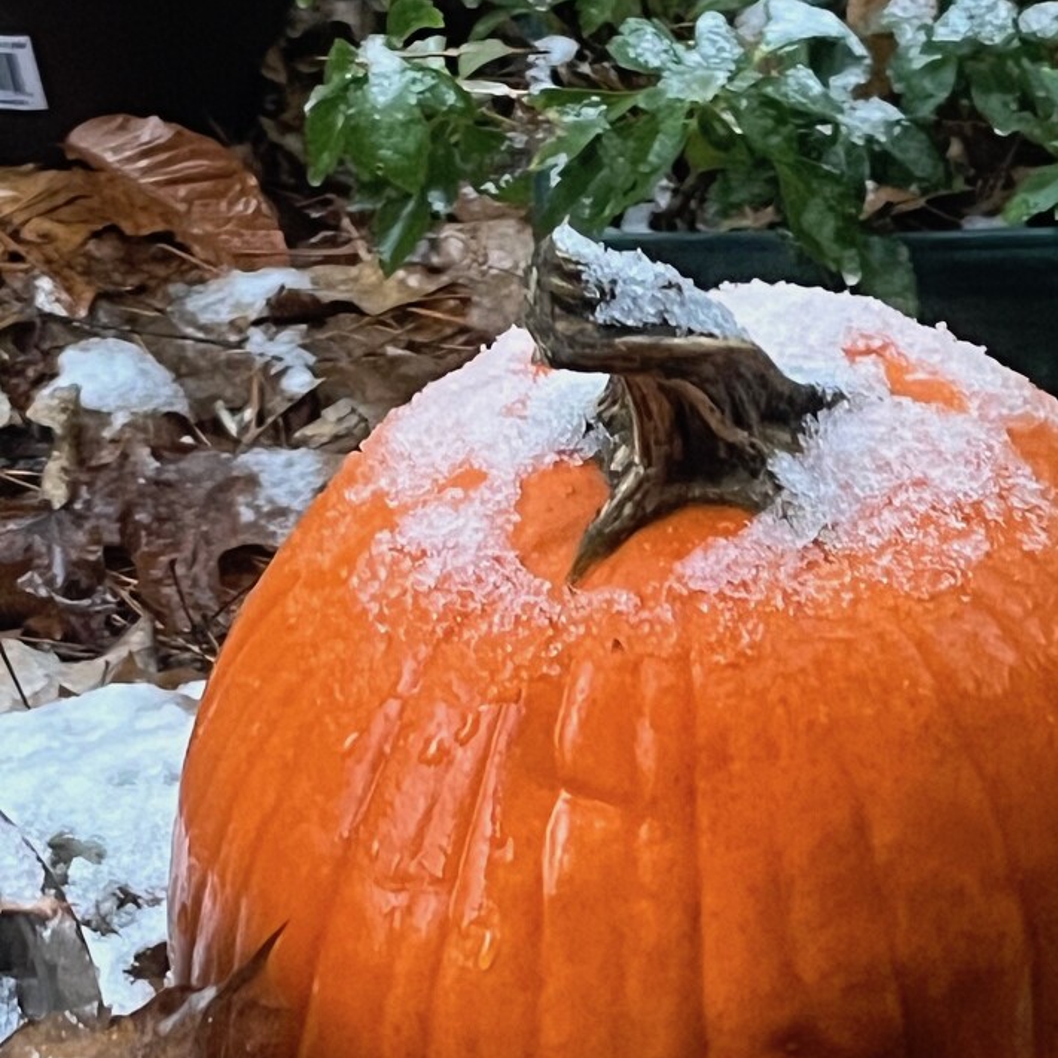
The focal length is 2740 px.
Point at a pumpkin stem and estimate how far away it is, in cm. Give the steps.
Location: (661, 386)
Edges: (555, 232), (750, 511)
Apparent size = √((750 - 555)² + (511 - 232)²) = 340 px
Real size ≈ 7.6 cm
Distance from the camera = focal length × real size / apparent size = 2740 × 7.6 / 340 = 61.2 cm
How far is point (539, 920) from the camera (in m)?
0.622
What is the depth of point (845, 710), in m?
0.618
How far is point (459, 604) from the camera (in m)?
0.636
